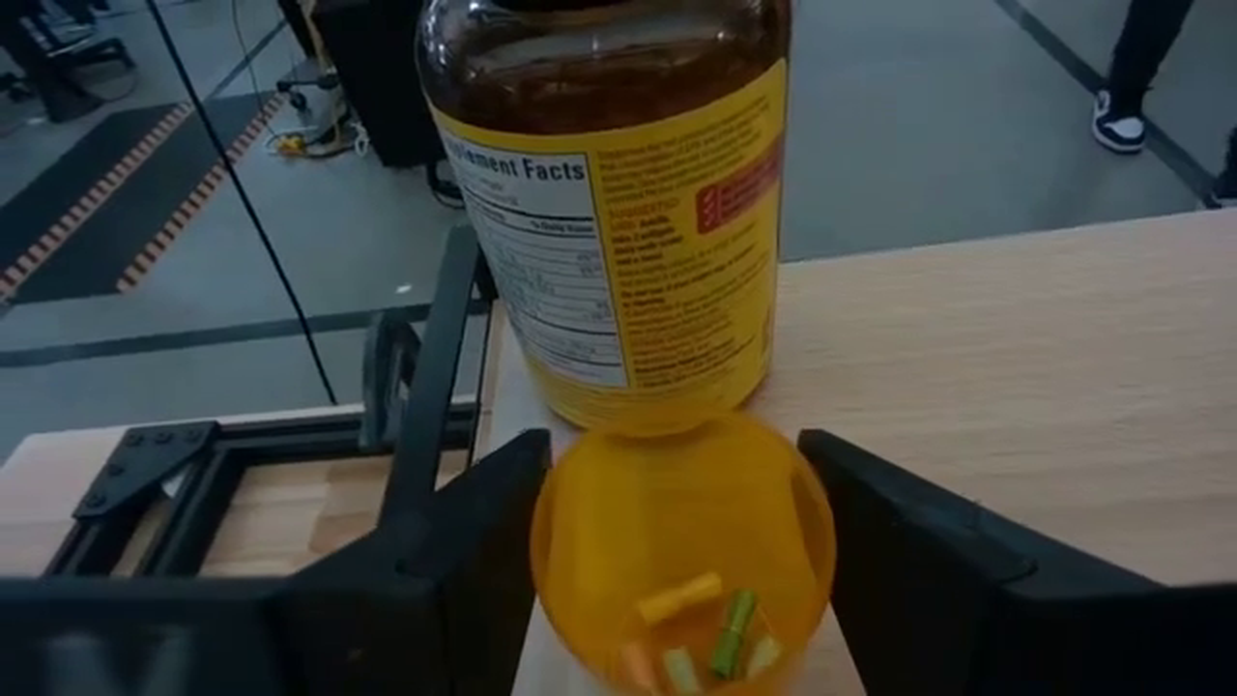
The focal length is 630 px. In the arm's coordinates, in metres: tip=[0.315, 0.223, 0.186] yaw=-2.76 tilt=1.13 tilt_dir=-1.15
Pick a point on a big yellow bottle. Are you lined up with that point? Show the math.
Big yellow bottle: at (607, 99)
Spot straight below the gripper: (687, 590)
Gap right in the picture ≈ -0.007 m
Gap up in the picture ≈ 0.038 m
Picture right, in the arm's axes = (cos(yaw), sin(yaw)) = (cos(-2.76), sin(-2.76)) = (-0.928, -0.372)
Picture up, in the arm's axes = (-sin(yaw), cos(yaw)) = (0.372, -0.928)
Move = gap right × picture right + gap up × picture up = -0.007 × (-0.928, -0.372) + 0.038 × (0.372, -0.928) = (0.021, -0.033) m
New position = tip + move = (0.315, 0.223) + (0.021, -0.033) = (0.336, 0.190) m
Distance to move = √(0.021² + (-0.033)²) = 0.039 m
Lined up (within 0.02 m)? 0.039 ≥ 0.02, so no
